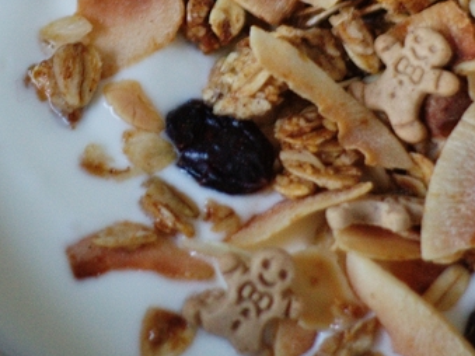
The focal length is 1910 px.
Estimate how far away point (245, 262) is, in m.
0.250
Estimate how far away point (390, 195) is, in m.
0.254
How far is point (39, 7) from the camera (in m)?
0.266
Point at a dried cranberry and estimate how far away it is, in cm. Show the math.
Location: (220, 149)
Opposite edges: (168, 115), (269, 181)
Size in the image = √((269 − 168)² + (181 − 115)²) = 121 px
Physical size ≈ 1.6 cm
Distance = focal length × physical size ÷ size in the image = 1910 × 1.6 ÷ 121 = 25.3 cm
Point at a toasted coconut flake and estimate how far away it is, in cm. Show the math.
Location: (329, 101)
Opposite edges: (251, 31), (411, 167)
Size in the image = √((411 − 251)² + (167 − 31)²) = 210 px
Physical size ≈ 2.8 cm
Distance = focal length × physical size ÷ size in the image = 1910 × 2.8 ÷ 210 = 25.5 cm
